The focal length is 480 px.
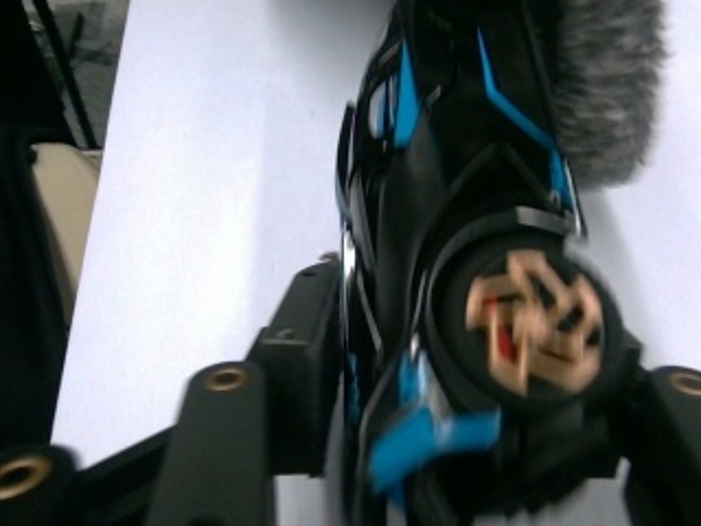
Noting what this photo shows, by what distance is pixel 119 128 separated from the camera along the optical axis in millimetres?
160

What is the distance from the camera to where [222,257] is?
136mm

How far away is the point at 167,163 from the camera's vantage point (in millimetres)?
152

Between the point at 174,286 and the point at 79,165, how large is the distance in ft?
0.60

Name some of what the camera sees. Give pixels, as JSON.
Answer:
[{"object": "black-and-blue gadget", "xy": [465, 220]}]

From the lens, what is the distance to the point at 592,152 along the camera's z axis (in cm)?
12.6

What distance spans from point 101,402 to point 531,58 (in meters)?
0.12

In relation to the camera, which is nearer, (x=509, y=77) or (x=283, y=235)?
(x=509, y=77)

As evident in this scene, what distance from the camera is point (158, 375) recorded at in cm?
12.2

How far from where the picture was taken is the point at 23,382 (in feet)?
0.64

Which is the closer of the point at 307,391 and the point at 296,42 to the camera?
the point at 307,391

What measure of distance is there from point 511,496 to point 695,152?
14.2 cm

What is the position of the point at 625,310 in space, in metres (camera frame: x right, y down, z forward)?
(0.074, 0.013, 0.123)

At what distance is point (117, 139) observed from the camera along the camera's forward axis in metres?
0.16

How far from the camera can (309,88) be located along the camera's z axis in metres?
0.17

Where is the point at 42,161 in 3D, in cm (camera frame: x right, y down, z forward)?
(-17.1, -5.7, 27.5)

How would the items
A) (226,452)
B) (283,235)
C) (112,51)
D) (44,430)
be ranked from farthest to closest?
(112,51)
(44,430)
(283,235)
(226,452)

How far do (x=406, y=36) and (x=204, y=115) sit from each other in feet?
0.33
